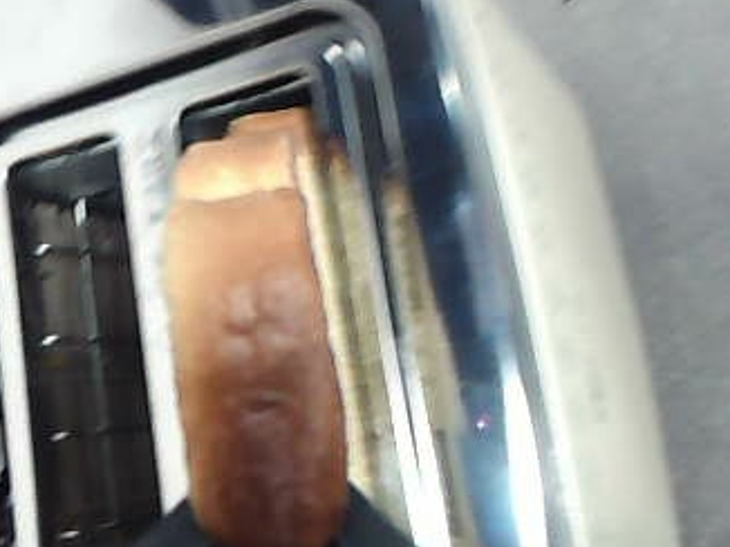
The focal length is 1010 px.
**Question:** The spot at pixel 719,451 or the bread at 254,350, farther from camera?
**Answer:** The spot at pixel 719,451

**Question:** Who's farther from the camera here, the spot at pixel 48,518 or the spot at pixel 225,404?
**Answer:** The spot at pixel 48,518

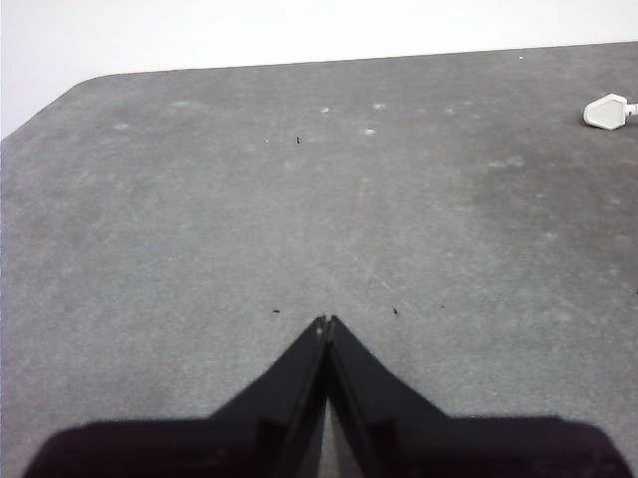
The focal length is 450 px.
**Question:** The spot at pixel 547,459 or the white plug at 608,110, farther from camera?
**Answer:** The white plug at 608,110

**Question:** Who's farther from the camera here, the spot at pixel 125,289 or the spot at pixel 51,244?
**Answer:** The spot at pixel 51,244

